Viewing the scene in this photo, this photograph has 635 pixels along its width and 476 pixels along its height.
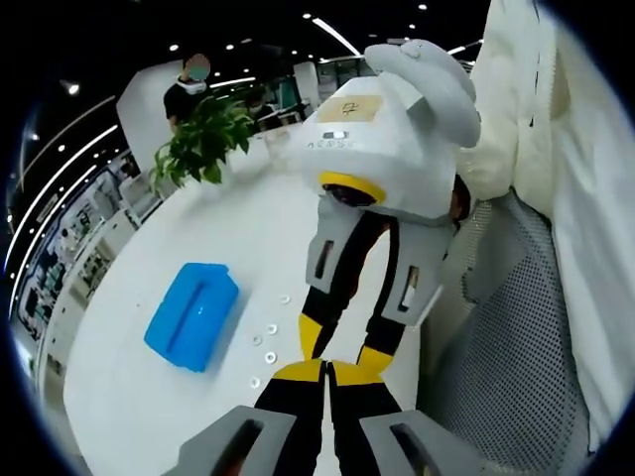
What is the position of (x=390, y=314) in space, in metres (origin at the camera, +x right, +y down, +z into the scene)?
(0.037, 0.035, 0.118)

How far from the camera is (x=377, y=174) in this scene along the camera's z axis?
0.065m

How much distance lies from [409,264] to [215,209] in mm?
610

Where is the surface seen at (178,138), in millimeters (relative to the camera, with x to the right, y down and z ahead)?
(-455, -355, 435)

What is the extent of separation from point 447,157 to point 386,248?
10.33 inches

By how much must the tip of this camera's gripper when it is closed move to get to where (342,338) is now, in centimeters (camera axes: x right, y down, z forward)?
(1.3, 4.1, 12.2)

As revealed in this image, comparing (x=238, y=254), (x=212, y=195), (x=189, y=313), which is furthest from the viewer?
(x=212, y=195)

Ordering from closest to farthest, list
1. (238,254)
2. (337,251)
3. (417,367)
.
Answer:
1. (337,251)
2. (417,367)
3. (238,254)

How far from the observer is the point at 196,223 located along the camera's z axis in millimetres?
532

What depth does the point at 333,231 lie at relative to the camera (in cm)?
13.7

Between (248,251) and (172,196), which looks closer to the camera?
(248,251)

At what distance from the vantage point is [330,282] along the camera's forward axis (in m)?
0.138

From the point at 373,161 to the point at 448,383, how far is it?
0.245 m

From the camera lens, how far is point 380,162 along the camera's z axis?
0.201 feet

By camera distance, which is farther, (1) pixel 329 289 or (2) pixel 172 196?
(2) pixel 172 196

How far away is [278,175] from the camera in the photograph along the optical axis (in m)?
0.624

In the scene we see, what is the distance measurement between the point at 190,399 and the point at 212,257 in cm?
29.0

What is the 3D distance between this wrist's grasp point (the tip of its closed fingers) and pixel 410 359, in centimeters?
13.6

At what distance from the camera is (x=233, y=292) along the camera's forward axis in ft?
1.009

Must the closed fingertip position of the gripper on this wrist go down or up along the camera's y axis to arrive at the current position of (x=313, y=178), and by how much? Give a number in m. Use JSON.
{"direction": "up", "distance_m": 0.088}

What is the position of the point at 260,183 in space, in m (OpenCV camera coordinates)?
(-0.215, -0.226, 0.607)

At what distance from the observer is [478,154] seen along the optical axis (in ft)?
0.381

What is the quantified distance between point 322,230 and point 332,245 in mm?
13

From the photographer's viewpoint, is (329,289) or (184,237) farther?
(184,237)

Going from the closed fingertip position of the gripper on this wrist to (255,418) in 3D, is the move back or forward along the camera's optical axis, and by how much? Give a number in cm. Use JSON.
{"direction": "back", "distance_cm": 6.9}

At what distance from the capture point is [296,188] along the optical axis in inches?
20.70

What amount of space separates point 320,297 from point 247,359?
0.574 feet
